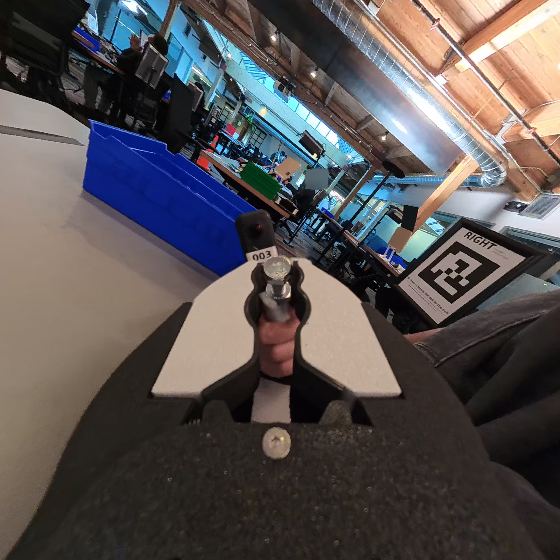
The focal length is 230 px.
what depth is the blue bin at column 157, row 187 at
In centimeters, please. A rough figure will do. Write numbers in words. Thirty-six centimetres.
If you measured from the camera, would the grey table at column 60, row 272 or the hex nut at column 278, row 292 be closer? The hex nut.
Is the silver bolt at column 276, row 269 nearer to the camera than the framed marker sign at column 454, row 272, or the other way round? The silver bolt.
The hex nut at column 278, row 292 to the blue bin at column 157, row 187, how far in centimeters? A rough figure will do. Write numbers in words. Thirty-two centimetres.
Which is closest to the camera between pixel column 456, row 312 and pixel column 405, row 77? Pixel column 456, row 312.
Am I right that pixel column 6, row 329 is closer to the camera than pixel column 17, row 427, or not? No.
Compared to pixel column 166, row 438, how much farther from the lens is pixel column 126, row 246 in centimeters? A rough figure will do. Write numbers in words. Twenty-eight centimetres.
